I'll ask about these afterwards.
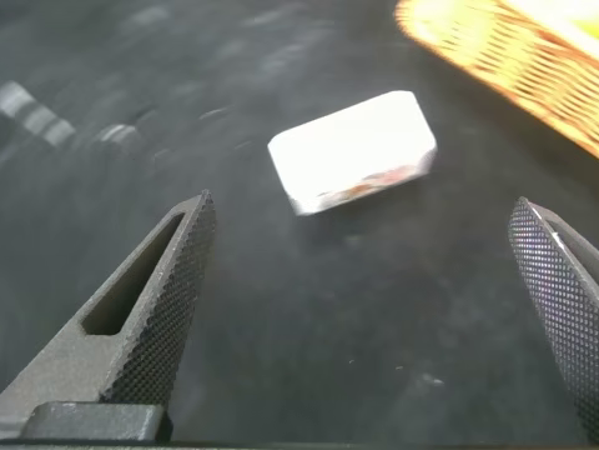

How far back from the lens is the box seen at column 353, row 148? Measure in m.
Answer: About 0.228 m from the camera.
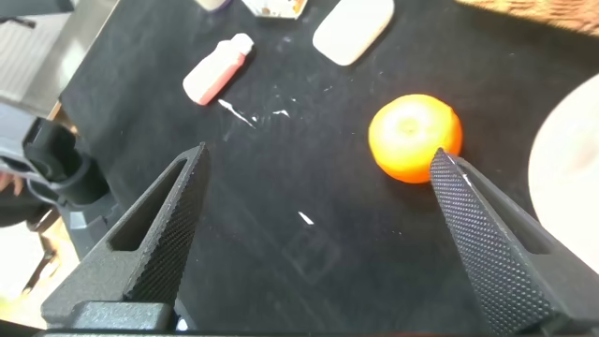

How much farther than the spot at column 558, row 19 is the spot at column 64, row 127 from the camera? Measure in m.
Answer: Looks like 0.237 m.
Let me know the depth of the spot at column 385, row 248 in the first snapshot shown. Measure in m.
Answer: It's about 0.248 m away.
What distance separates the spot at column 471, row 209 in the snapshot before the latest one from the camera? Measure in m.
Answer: I'd estimate 0.249 m.
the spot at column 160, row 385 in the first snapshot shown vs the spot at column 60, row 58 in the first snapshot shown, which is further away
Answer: The spot at column 60, row 58 in the first snapshot shown is deeper.
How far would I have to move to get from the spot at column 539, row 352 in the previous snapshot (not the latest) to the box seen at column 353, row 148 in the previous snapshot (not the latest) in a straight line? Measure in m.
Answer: ~0.158 m
